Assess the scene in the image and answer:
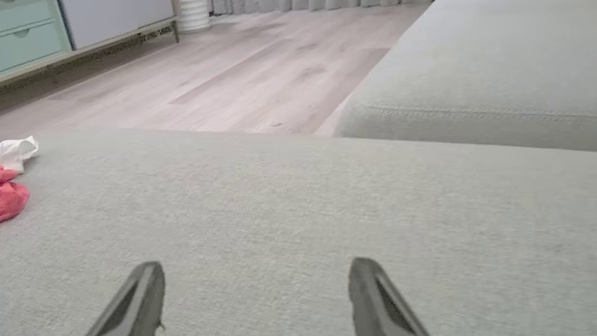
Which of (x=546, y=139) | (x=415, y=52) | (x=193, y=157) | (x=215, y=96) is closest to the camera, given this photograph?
(x=193, y=157)

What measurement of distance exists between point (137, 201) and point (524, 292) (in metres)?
0.268

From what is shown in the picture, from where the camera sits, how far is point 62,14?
2.336 meters

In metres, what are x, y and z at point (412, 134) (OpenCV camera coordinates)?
(0.148, -0.041, 0.637)

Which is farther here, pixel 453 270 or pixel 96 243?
pixel 96 243

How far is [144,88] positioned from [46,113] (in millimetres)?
471

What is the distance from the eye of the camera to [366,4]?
388.2 cm

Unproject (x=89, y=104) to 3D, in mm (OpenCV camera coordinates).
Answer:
(-969, -298, 2102)

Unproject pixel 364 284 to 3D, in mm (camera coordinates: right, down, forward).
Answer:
(14, 25, 98)

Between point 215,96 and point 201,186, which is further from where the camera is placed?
point 215,96

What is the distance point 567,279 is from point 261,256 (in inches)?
6.25

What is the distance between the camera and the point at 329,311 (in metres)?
0.225

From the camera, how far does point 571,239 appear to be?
26.5 cm

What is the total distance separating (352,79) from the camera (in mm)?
2044

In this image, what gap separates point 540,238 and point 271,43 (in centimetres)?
278.3

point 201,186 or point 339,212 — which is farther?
point 201,186

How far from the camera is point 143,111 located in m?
1.917

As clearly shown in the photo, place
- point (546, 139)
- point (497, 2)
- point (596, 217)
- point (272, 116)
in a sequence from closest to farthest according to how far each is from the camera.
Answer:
point (596, 217)
point (546, 139)
point (497, 2)
point (272, 116)

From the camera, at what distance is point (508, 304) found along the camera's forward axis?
221 mm

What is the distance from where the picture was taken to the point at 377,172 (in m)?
0.366

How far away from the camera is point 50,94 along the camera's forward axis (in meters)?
2.324

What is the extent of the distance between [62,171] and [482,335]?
0.394m

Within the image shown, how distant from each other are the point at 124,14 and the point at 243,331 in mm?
2894
